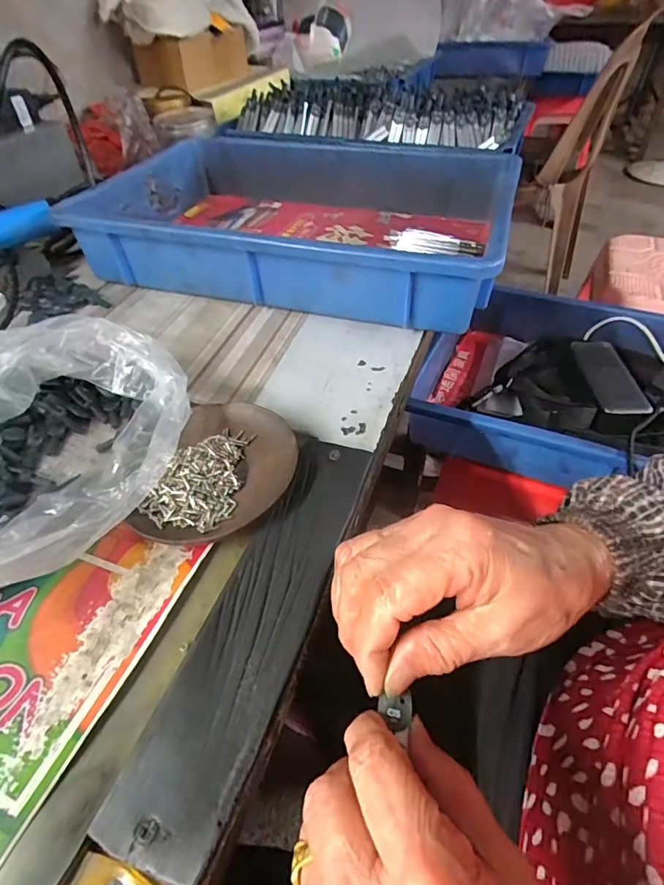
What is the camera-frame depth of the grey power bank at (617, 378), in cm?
55.7
